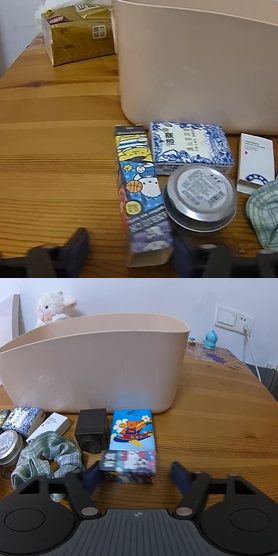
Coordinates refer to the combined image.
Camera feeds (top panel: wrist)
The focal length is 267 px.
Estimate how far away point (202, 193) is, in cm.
16.9
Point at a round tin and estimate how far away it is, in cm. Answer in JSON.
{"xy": [200, 196], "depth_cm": 16.7}
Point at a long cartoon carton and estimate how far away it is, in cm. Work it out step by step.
Location: (142, 195)
Endpoints: (122, 197), (161, 193)
Size in pixels = sqrt((161 - 122)**2 + (197 - 193)**2) = 39 px
Actual size ~ 2.4 cm
Depth = focal length * actual size / size in pixels = 267 * 2.4 / 39 = 16.4 cm
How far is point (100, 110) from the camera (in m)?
0.27
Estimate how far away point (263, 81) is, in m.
0.18
